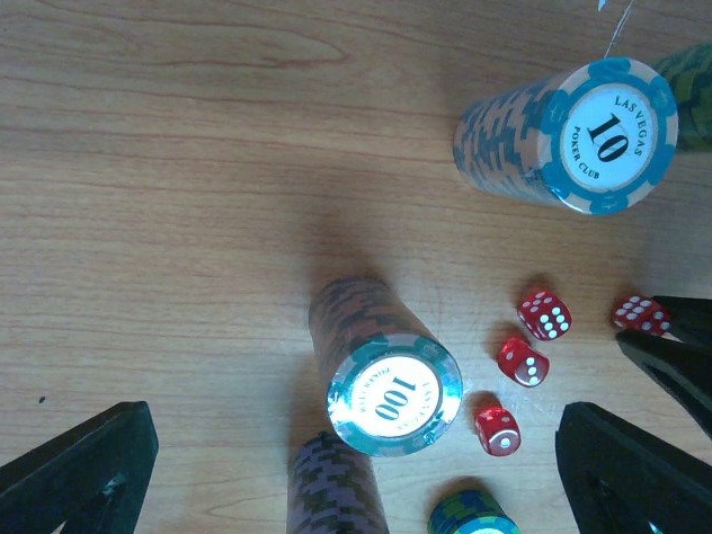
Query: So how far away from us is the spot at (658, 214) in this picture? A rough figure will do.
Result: ~8 inches
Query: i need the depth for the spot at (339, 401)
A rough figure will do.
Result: ~5 inches
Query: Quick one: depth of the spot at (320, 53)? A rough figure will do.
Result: ~6 inches
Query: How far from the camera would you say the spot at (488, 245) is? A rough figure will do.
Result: ~7 inches
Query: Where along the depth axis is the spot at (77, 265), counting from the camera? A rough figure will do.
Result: ~7 inches
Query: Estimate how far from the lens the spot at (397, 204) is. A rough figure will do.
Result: ~7 inches
